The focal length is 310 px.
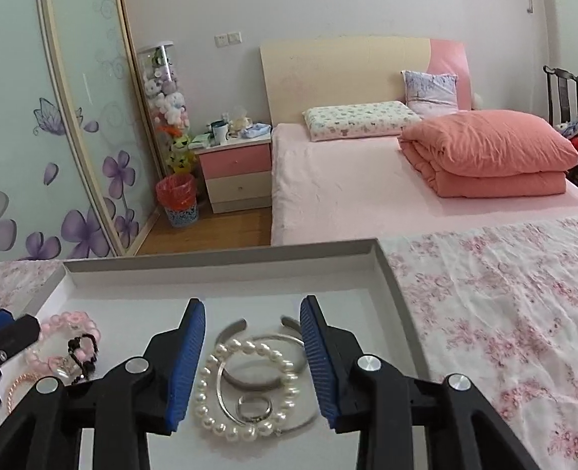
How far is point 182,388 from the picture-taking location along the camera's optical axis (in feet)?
0.250

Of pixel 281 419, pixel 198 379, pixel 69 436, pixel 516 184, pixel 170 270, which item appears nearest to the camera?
pixel 69 436

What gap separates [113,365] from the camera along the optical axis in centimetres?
19.8

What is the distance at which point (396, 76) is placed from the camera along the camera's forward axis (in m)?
1.796

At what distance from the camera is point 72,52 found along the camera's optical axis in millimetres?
1072

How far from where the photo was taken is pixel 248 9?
5.291ft

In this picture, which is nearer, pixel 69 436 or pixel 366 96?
pixel 69 436

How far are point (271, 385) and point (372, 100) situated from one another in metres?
2.047

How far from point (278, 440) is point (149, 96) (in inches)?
80.64

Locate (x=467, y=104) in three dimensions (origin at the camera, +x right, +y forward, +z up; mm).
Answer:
(1319, 1818, 913)

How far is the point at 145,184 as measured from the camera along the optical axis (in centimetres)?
191.4

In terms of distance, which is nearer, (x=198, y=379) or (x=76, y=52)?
(x=198, y=379)

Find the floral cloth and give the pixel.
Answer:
[530, 314]

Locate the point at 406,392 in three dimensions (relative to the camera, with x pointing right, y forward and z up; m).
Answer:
(0.031, 0.068, -0.040)

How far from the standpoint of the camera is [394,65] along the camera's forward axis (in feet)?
5.777

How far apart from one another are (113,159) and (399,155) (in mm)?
1522

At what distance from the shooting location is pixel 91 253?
1300 mm

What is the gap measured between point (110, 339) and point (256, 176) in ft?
5.565
